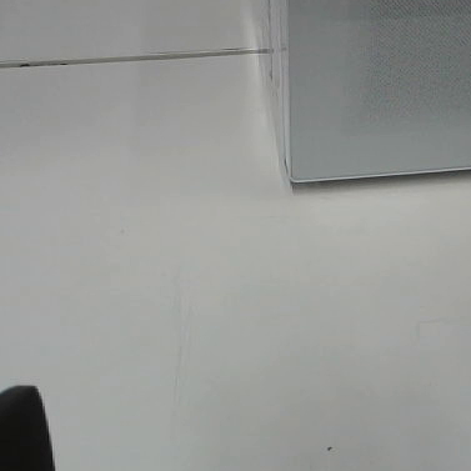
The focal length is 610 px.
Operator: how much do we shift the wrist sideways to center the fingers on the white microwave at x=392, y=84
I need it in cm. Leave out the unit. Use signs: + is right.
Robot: +7.8
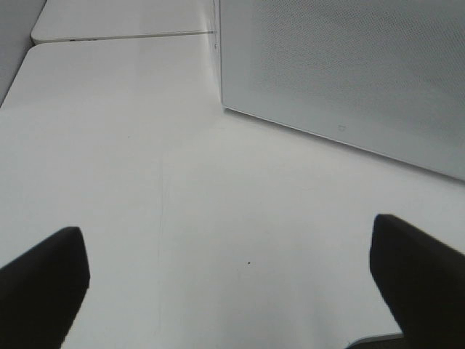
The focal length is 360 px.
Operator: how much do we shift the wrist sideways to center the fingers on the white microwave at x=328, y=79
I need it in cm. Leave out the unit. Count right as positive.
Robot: +11.5
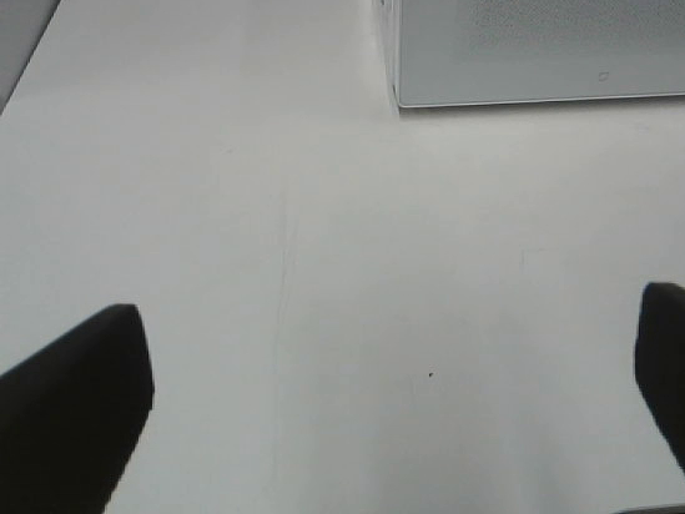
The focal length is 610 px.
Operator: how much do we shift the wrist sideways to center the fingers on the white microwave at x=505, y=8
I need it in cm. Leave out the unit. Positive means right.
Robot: +8.8
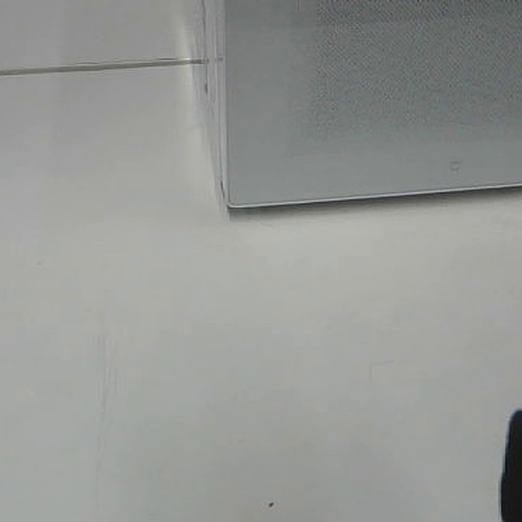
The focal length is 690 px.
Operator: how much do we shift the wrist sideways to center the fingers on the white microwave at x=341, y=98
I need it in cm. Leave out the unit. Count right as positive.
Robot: +7.8
